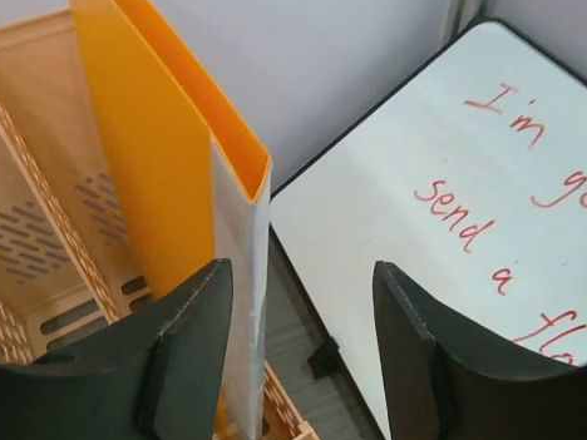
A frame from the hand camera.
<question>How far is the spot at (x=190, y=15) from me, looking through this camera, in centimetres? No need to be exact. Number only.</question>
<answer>38</answer>
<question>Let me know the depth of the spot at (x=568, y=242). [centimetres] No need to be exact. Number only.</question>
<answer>35</answer>
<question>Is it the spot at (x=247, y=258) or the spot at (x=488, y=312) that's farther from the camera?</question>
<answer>spot at (x=488, y=312)</answer>
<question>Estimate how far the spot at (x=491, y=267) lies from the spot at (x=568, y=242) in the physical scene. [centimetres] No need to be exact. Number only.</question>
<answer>6</answer>
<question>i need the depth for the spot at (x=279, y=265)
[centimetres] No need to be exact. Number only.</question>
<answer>50</answer>
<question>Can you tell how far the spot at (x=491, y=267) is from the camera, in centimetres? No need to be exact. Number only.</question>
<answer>37</answer>
